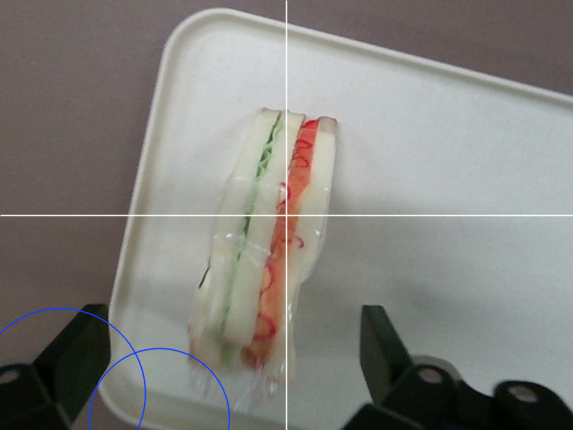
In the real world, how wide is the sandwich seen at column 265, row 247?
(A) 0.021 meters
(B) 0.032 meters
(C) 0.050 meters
C
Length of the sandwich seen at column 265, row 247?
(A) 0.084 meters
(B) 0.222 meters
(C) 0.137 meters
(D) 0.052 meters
C
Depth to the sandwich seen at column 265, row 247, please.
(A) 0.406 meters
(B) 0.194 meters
B
